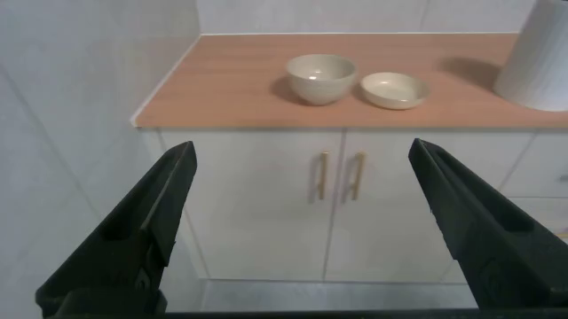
Question: Assuming the axes x right, y down, z forward, what is the location of the brass bar handle in inches relative to the camera?
Answer: (6.5, -0.6, 24.0)

